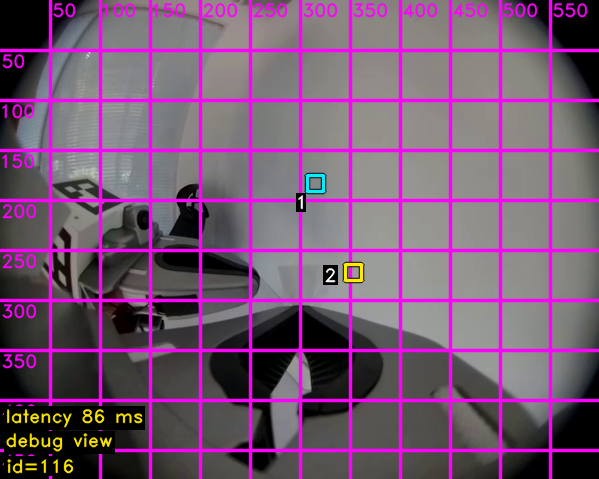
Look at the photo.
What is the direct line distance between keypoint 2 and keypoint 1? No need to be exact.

21 cm.

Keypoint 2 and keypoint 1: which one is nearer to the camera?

Keypoint 2.

